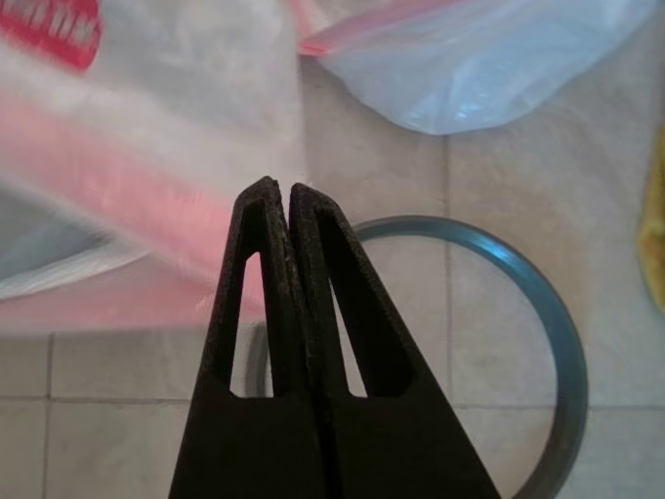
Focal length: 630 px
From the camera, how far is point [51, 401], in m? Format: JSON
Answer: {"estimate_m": 0.442}
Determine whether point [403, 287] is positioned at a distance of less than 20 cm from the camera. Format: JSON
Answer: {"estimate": false}
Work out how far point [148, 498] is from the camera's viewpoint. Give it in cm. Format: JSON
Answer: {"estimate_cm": 45.3}
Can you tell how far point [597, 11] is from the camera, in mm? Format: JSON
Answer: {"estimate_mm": 331}
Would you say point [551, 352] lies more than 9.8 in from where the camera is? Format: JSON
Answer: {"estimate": true}
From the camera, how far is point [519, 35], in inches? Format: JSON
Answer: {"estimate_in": 14.7}
